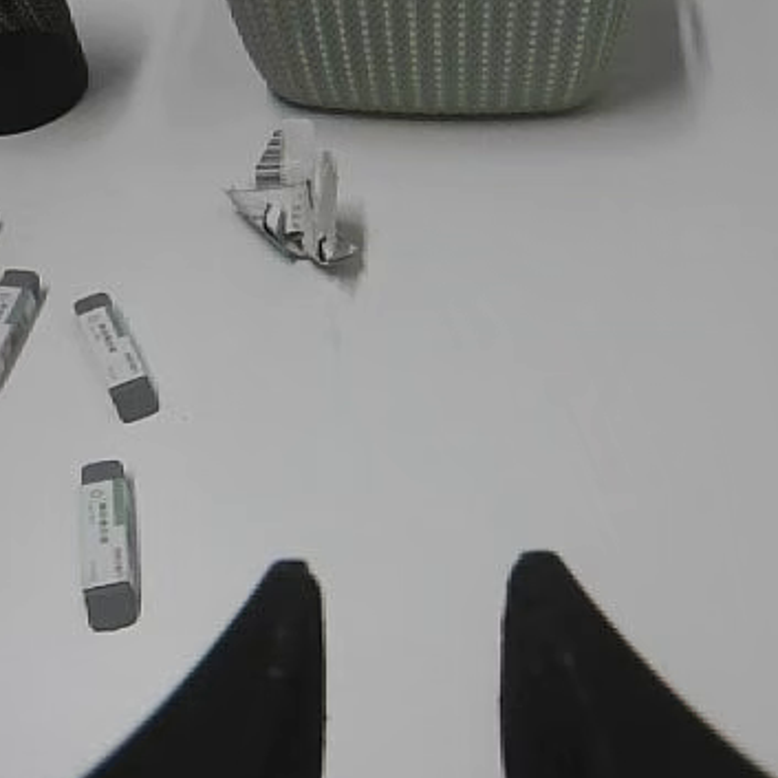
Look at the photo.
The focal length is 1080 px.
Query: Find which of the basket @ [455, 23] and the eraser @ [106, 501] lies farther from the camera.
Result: The basket, by depth.
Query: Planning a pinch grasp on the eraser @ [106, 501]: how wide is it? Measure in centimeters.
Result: Looks like 1.8 centimeters.
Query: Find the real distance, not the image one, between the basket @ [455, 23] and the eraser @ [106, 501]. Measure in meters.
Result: Estimated: 0.245 meters.
